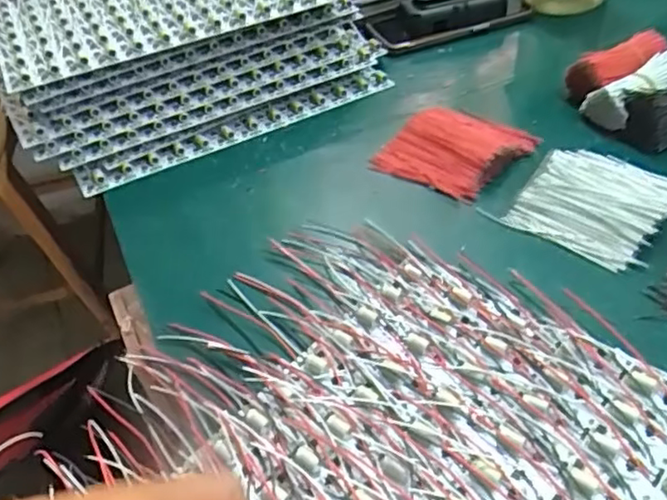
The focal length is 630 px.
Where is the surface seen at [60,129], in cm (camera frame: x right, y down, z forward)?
(-21.8, -9.6, 50.5)

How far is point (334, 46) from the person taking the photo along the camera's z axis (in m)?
0.585

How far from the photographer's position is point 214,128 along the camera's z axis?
541mm

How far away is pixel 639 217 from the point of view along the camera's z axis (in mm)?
389

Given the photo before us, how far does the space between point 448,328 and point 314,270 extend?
0.320 feet

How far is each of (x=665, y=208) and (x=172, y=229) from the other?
34.0 centimetres

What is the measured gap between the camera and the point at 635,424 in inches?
11.80

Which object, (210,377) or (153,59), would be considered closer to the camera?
(210,377)

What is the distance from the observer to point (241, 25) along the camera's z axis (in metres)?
0.543

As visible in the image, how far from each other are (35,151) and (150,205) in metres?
0.101

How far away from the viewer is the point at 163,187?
0.506 m

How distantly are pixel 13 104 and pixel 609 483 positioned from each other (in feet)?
1.730

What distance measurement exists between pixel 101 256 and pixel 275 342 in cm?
91.4

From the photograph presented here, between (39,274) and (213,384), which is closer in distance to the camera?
(213,384)

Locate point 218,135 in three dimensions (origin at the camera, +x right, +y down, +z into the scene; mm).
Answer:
(-98, -98, 540)

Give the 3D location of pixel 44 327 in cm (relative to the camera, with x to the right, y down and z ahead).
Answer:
(-56.9, 15.4, 123.3)

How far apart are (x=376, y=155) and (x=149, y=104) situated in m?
0.195

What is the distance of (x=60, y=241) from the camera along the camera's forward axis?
1.179 meters

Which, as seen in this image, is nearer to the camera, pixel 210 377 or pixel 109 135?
pixel 210 377

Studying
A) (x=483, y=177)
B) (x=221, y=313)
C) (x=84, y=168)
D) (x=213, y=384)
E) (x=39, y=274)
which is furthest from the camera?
(x=39, y=274)

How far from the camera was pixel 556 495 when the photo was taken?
10.92 inches

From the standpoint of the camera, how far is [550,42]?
0.639 metres

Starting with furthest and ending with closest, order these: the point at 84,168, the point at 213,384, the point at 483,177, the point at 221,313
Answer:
the point at 84,168 > the point at 483,177 > the point at 221,313 > the point at 213,384
